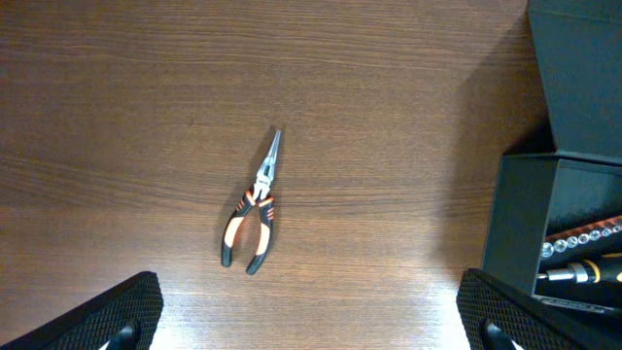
the lid @ column 575, row 24 along-axis offset from fingertips: 31.9 centimetres
the yellow-and-black screwdriver @ column 588, row 271 depth estimate: 34.8 centimetres
the yellow-and-black screwdriver @ column 588, row 271 lateral displacement from the gripper axis: 30.8 centimetres to the right
finger alignment to the lid @ column 575, row 24: 29.6 centimetres to the right and 7.0 centimetres up
